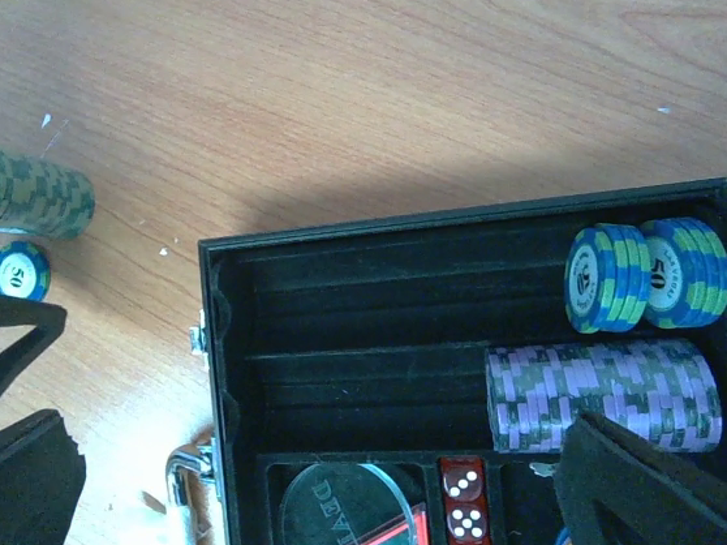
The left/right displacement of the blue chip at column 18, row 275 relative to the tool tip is 0.168 metres left.
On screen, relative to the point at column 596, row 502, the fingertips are higher.
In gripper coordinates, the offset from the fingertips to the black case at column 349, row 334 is 0.014 metres right, 0.061 metres down and 0.122 metres forward.
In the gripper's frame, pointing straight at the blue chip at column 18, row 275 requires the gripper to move down.
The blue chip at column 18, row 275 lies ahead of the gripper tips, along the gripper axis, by 0.177 metres.
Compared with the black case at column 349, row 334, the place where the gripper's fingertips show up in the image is lower.
